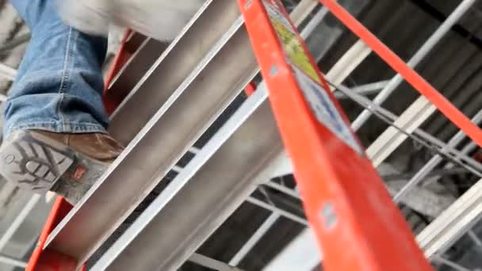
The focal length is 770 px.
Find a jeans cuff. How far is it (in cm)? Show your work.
Location: (58, 127)
Edge pixels: (5, 131), (105, 127)
Size in pixels = sqrt((105 - 5)^2 + (131 - 127)^2) = 100 px
True size ≈ 19.4 cm
Depth = focal length * true size / size in pixels = 770 * 19.4 / 100 = 149.4 cm
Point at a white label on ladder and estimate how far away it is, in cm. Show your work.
Location: (326, 110)
Edge pixels: (292, 65), (360, 154)
Size in pixels = sqrt((360 - 292)^2 + (154 - 65)^2) = 112 px
True size ≈ 15.9 cm
Depth = focal length * true size / size in pixels = 770 * 15.9 / 112 = 109.3 cm
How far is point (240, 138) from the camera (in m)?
1.259
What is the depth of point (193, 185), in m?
1.272
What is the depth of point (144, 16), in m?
1.682
